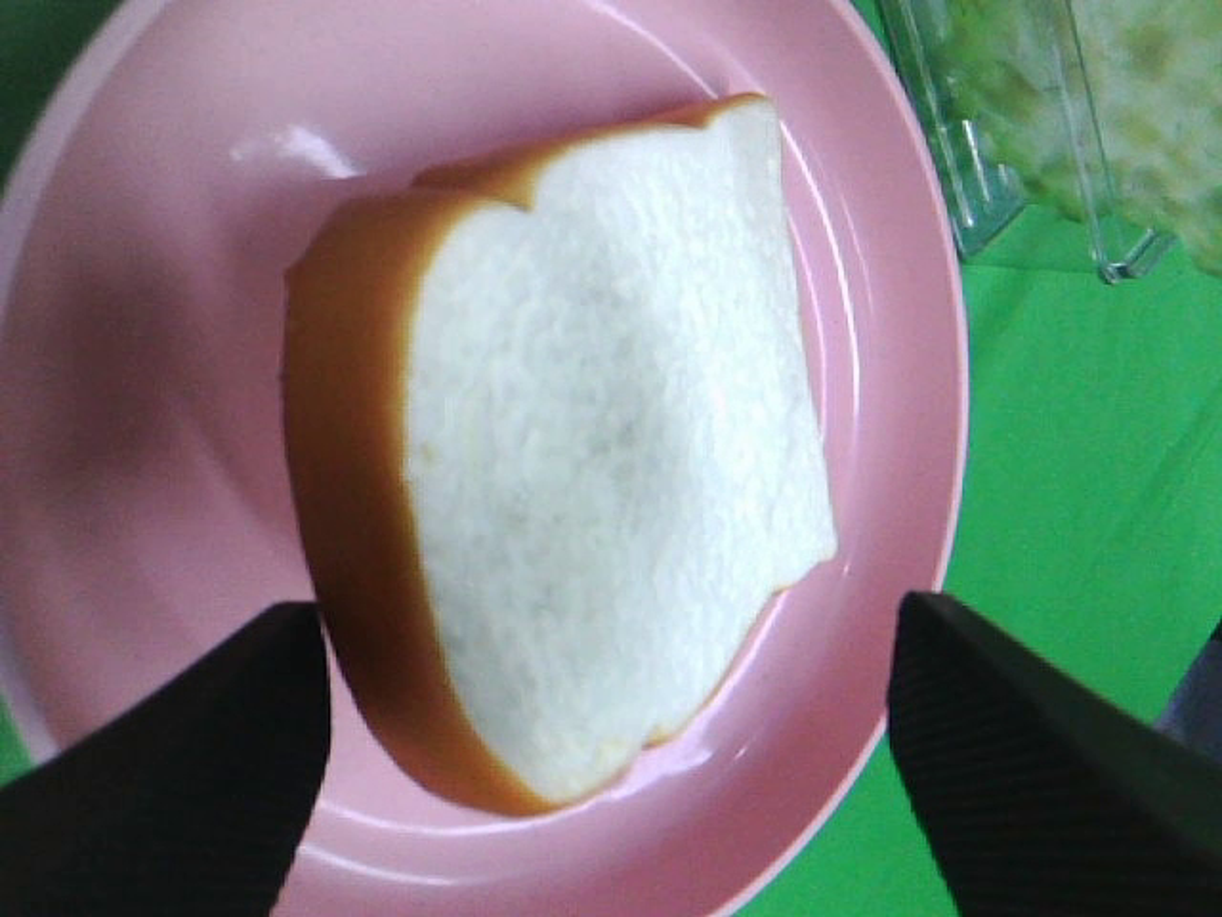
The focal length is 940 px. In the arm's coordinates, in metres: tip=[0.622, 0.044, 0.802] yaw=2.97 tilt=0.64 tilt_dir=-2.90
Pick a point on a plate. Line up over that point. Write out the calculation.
Plate: pixel (205, 132)
Spot straight below the gripper: (402, 550)
Gap right in the image ≈ -0.033 m
Gap up in the image ≈ 0.069 m
Image right, in the arm's axes = (cos(yaw), sin(yaw)) = (cos(2.97), sin(2.97)) = (-0.985, 0.171)
Image up, in the arm's axes = (-sin(yaw), cos(yaw)) = (-0.171, -0.985)
Move = gap right * image right + gap up * image up = -0.033 * (-0.985, 0.171) + 0.069 * (-0.171, -0.985) = (0.021, -0.074) m
New position = tip + move = (0.622, 0.044) + (0.021, -0.074) = (0.643, -0.030) m
Length of the move = sqrt(0.021^2 + (-0.074)^2) = 0.077 m
Lined up before moving (within 0.02 m)? 0.077 >= 0.02, so no
